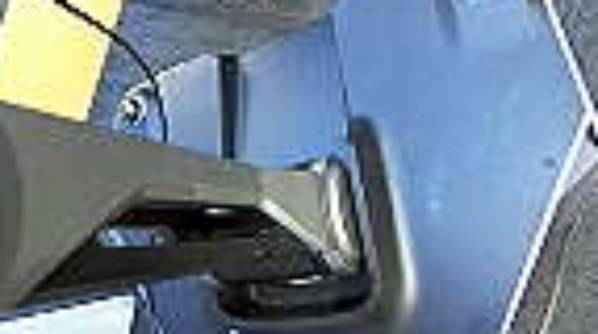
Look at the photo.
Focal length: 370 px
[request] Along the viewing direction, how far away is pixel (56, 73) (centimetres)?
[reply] 108.4 centimetres, roughly.
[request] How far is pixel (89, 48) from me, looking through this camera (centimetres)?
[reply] It's roughly 106.0 centimetres from the lens.
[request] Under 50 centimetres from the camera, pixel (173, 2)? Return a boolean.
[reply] False
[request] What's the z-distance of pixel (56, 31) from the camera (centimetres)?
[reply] Maybe 108.4 centimetres.
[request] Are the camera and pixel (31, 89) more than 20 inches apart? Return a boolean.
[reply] True
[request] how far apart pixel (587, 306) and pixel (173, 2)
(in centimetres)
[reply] ~111.7 centimetres
